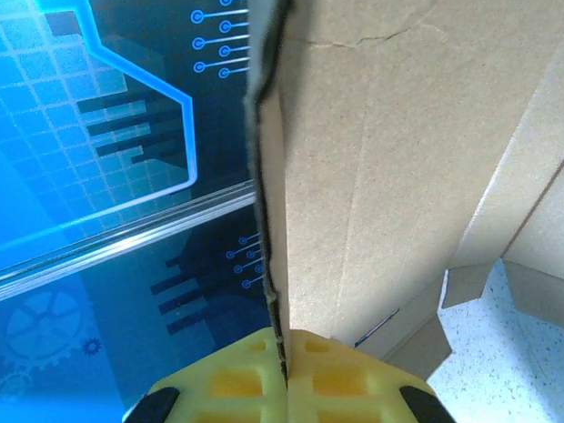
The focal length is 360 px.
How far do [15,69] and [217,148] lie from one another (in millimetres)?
330

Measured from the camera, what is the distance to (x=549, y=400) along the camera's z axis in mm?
343

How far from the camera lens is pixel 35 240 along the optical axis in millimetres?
625

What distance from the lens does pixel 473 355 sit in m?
0.411

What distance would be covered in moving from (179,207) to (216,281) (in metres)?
0.176

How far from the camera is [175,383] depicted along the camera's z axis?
65 millimetres

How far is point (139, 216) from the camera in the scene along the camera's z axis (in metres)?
0.719

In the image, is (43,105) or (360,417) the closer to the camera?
(360,417)

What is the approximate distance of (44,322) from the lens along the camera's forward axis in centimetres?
62.4

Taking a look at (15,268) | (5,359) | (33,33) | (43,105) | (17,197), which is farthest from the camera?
(15,268)

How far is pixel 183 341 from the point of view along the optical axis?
2.114 feet

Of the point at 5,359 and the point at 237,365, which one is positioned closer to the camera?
the point at 237,365

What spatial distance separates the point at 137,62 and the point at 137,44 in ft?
0.081

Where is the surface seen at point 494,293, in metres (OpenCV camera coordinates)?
(0.216, 0.083, 0.356)

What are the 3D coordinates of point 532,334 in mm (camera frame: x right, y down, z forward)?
(239, 117, 334)

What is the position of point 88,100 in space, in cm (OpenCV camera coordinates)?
(-25.6, -14.7, 47.2)

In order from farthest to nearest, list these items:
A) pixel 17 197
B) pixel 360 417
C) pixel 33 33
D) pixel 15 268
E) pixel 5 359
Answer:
pixel 15 268 → pixel 5 359 → pixel 17 197 → pixel 33 33 → pixel 360 417

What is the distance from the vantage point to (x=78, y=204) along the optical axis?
609 mm

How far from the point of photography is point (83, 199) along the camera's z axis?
1.991ft

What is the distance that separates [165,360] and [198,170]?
1.165 feet

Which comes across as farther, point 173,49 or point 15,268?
point 15,268

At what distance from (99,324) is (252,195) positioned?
397 millimetres
